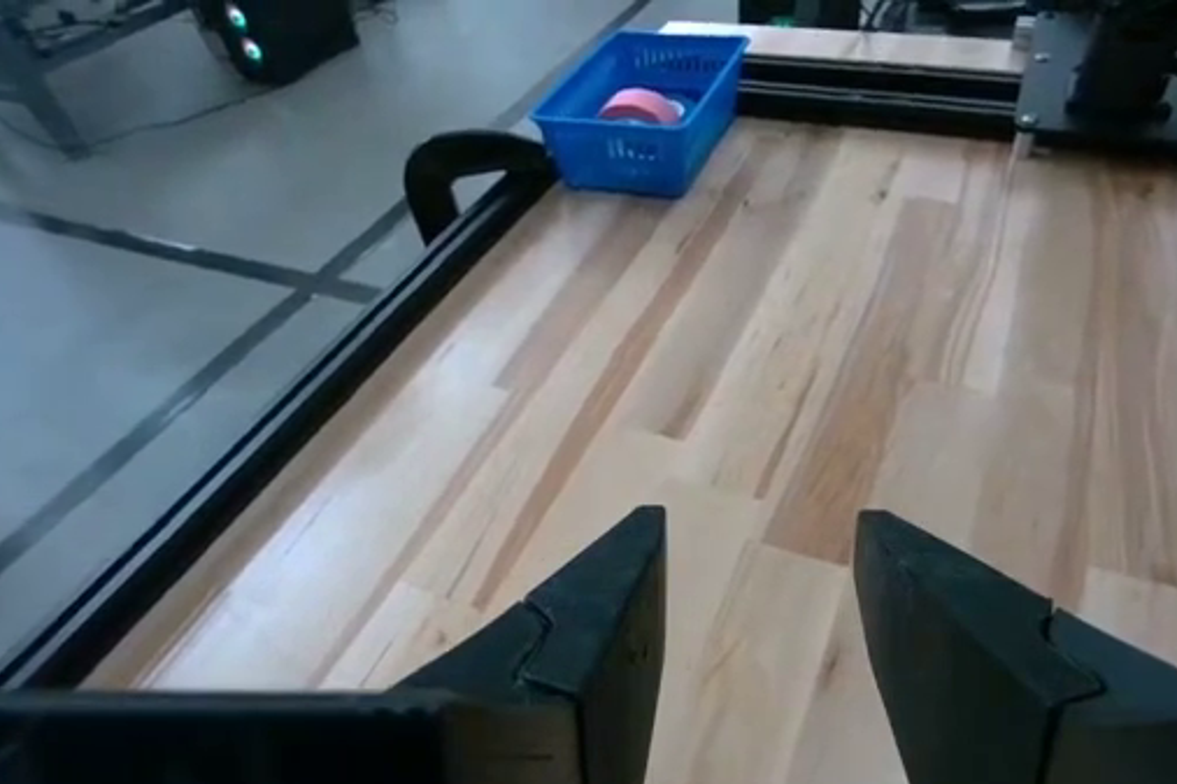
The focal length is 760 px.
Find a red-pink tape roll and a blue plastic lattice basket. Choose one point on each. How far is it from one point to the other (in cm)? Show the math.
Red-pink tape roll: at (636, 105), depth ≈ 49.6 cm
Blue plastic lattice basket: at (636, 159), depth ≈ 50.4 cm
Difference in the image plane ≈ 3.3 cm
Depth difference = 50.4 - 49.6 = 0.8 cm
Distance = sqrt(difference in the image plane^2 + depth difference^2) = sqrt(3.3^2 + 0.8^2) = 3.4 cm
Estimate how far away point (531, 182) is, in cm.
53.3
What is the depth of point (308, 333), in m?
1.90
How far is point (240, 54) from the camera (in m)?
3.08
